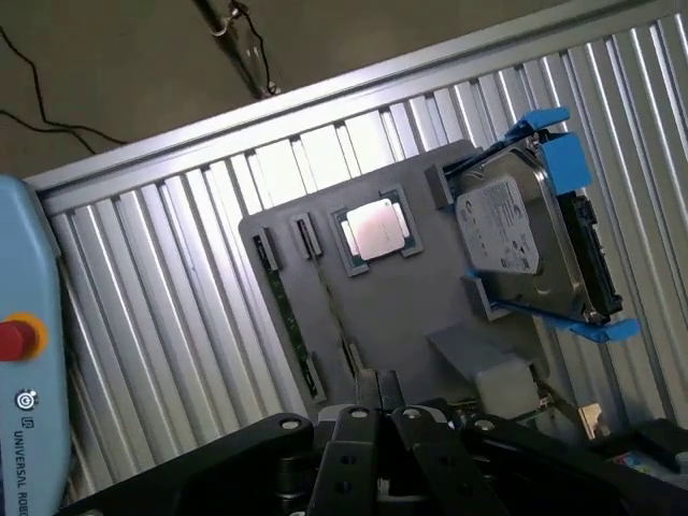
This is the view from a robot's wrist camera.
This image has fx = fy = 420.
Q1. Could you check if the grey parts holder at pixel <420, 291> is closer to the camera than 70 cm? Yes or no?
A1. yes

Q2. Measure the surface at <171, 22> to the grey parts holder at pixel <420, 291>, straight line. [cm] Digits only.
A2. 119.9

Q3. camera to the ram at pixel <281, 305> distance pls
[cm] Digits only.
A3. 33.1

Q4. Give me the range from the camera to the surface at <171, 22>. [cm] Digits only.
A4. 116.5

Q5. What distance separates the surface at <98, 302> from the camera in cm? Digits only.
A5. 35.8

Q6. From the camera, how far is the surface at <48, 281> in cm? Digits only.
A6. 32.0

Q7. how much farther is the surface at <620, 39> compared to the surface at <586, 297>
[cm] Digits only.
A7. 14.9

